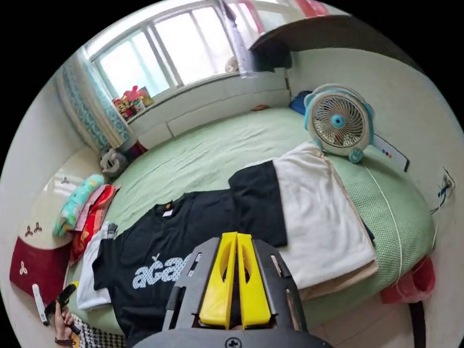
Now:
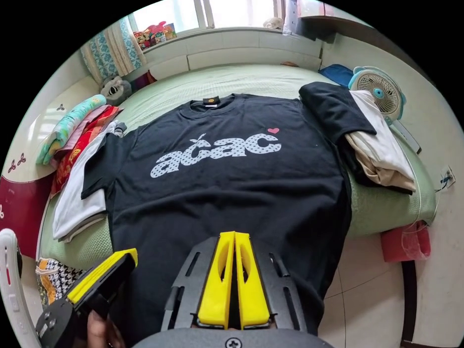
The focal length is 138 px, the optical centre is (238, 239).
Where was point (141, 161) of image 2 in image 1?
[127, 270]
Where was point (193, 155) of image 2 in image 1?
[153, 275]
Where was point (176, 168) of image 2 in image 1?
[144, 285]
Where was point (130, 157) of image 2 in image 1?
[121, 264]
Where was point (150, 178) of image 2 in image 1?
[132, 288]
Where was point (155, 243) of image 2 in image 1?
[139, 334]
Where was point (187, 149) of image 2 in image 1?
[150, 267]
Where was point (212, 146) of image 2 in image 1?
[163, 267]
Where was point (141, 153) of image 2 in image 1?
[126, 262]
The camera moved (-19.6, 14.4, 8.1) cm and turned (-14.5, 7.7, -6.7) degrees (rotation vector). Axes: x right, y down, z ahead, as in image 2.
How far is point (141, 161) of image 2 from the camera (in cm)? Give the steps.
Match in image 1: (127, 270)
Lens distortion: too large to triangulate
Estimated depth ≈ 23.8 cm
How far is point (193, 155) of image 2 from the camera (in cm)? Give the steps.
Match in image 1: (153, 275)
Lens distortion: too large to triangulate
Estimated depth ≈ 22.6 cm
